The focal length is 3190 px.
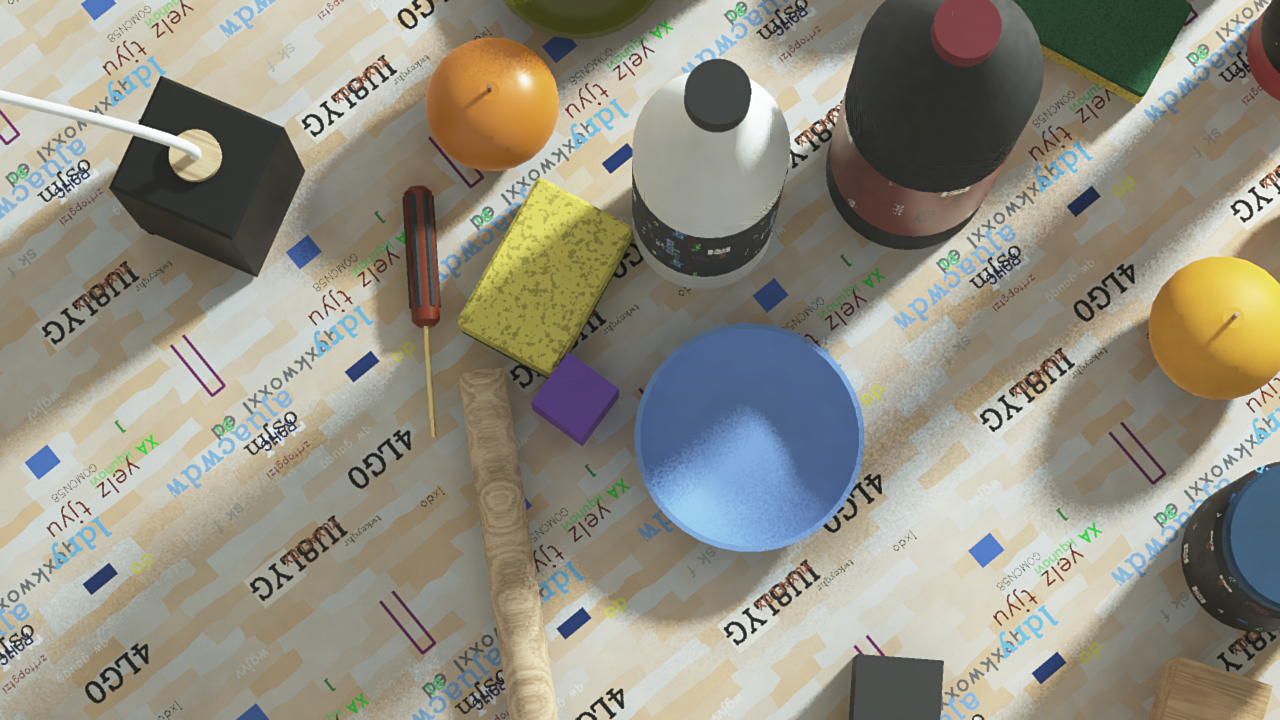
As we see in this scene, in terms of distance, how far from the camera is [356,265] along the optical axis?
1711 millimetres

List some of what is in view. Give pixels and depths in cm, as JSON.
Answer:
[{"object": "sponge", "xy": [1109, 38], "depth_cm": 170.6}]

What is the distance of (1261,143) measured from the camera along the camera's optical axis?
172.3 centimetres

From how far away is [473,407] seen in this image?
1.676m

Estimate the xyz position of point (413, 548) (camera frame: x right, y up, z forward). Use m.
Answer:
(-0.120, -0.100, 1.689)

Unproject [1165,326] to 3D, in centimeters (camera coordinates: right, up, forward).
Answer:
(27.3, 1.7, 165.4)

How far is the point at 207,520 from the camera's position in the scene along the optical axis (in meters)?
1.690

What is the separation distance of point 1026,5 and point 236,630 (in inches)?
21.12

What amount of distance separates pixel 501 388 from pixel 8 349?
266 millimetres

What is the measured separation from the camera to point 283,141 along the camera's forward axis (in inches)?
63.91

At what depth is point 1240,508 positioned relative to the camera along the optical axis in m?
1.575

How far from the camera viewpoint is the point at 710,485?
1.690 metres

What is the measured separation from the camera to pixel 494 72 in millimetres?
1661

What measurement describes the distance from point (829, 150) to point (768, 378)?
125mm

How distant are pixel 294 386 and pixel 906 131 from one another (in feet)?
1.311
